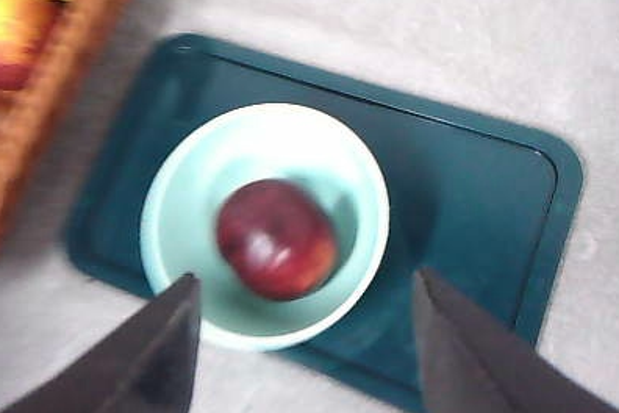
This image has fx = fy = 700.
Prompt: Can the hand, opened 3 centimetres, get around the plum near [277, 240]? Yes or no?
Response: No.

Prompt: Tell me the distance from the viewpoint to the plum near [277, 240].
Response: 13.1 inches.

